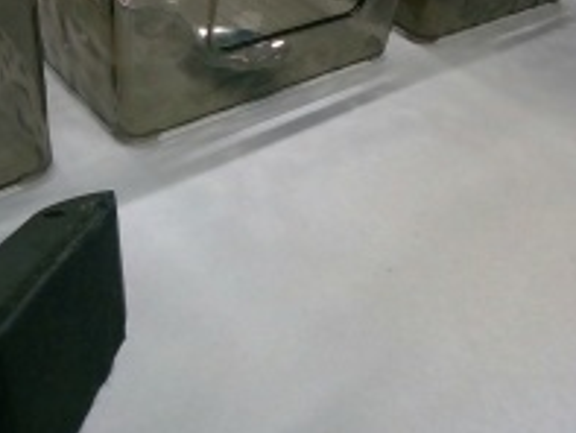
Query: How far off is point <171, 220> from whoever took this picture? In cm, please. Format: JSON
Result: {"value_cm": 21.4}
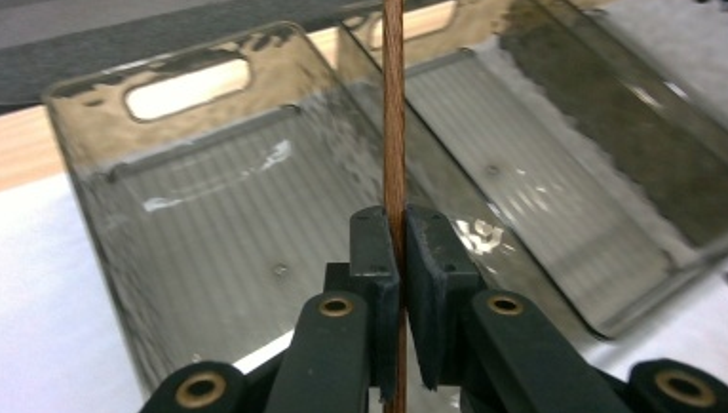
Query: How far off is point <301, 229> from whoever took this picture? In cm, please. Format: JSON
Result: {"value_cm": 28.1}
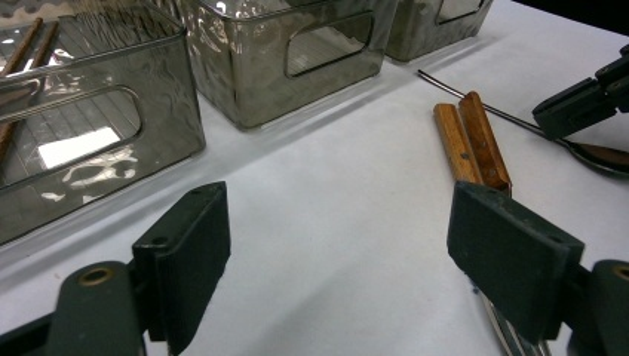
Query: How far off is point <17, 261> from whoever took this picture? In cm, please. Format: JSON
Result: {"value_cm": 14.8}
